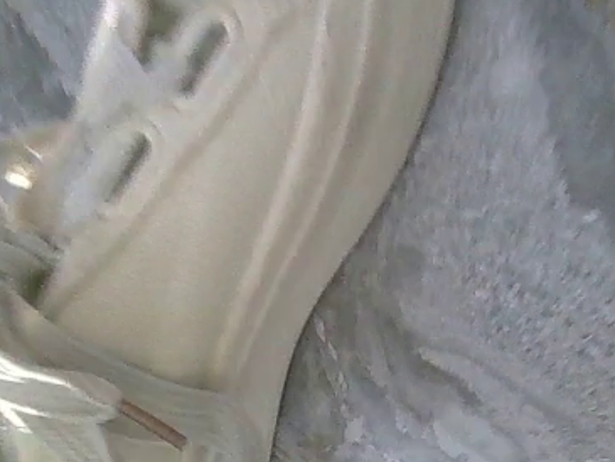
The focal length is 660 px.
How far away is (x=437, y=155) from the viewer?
0.571ft

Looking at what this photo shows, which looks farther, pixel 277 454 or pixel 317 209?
pixel 277 454

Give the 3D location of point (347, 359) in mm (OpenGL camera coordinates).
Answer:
(12, -38, -191)

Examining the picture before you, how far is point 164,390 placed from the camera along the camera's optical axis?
156mm

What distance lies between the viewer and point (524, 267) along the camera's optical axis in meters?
0.16

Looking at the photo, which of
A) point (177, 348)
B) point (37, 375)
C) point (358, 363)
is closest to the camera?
point (37, 375)

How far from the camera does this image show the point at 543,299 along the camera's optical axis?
0.16 m

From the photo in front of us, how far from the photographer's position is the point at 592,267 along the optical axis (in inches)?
5.85

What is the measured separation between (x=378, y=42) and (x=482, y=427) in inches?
3.87

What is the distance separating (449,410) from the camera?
0.560 feet

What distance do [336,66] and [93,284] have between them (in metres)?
0.07

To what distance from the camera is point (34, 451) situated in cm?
15.0

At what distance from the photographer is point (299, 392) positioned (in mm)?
202

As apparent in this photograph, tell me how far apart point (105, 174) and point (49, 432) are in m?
0.06

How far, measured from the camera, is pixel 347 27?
14.6 centimetres

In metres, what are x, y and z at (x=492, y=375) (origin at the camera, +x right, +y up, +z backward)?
(0.047, -0.037, -0.163)

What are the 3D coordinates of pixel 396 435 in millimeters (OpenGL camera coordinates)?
(25, -58, -181)

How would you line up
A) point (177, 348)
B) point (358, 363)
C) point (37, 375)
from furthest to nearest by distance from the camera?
point (358, 363) > point (177, 348) > point (37, 375)

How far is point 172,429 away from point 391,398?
0.06 meters

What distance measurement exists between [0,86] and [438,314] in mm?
240

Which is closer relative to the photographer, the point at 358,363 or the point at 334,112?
the point at 334,112

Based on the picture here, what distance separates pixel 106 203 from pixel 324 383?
0.08 metres
